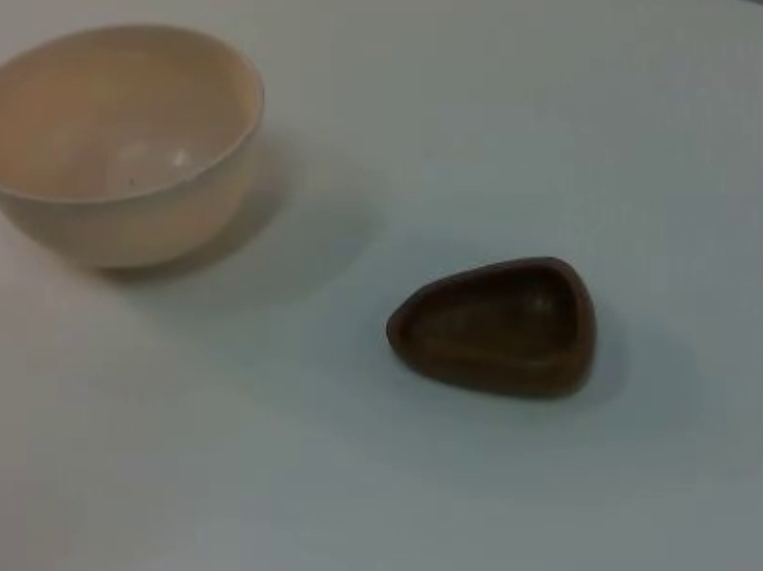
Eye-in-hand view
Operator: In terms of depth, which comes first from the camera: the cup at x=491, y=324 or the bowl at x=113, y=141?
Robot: the cup
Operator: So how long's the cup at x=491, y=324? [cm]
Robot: 9.5 centimetres
